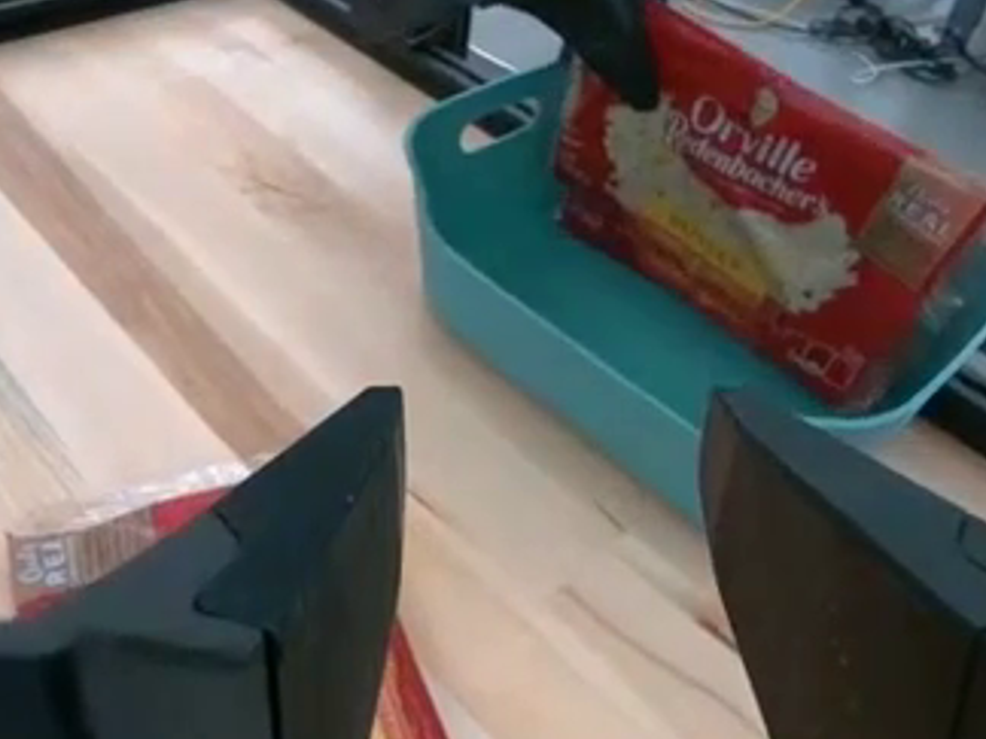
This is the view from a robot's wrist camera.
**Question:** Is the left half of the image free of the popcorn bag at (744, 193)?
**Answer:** Yes

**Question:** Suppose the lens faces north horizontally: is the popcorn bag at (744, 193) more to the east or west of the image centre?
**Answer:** East

